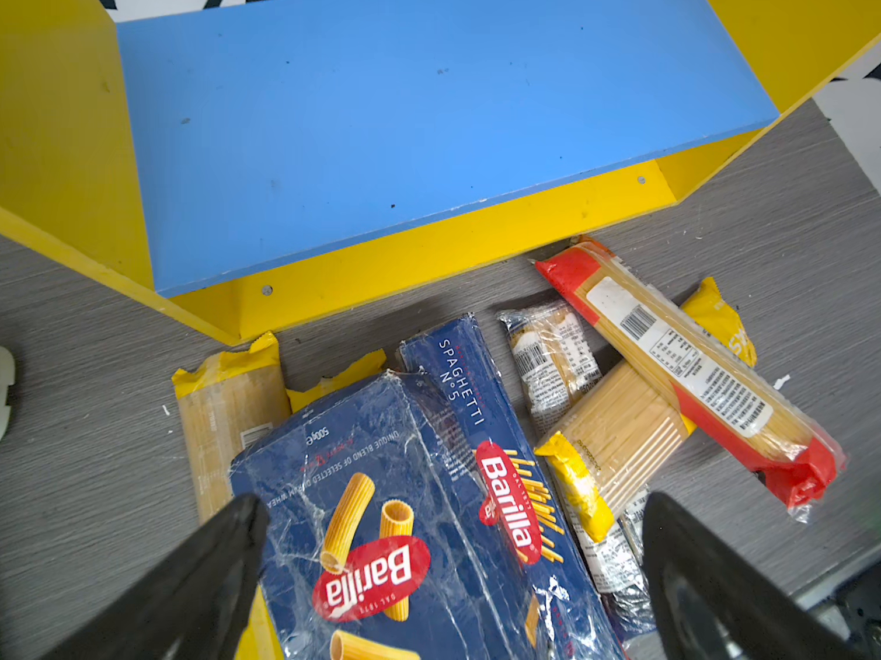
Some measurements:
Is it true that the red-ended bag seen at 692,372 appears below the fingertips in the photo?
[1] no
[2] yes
[1]
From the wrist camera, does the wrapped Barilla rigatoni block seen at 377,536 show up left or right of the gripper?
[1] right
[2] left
[2]
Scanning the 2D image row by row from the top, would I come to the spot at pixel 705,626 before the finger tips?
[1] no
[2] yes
[1]
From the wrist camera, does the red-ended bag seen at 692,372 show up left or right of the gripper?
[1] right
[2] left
[1]
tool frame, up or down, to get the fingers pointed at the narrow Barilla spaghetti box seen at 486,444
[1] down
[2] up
[1]
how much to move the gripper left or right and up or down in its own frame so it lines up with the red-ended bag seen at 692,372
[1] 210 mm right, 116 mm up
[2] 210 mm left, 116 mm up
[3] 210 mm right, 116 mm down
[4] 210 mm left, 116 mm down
[3]
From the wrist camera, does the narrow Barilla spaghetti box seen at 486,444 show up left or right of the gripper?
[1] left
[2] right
[2]
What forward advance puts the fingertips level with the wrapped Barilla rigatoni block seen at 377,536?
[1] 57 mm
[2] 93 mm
[2]
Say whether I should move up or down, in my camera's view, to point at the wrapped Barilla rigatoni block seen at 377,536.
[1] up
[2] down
[2]
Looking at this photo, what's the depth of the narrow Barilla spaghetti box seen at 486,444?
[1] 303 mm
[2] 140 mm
[1]
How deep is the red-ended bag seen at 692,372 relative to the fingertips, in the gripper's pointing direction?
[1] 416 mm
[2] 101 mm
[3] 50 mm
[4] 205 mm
[4]
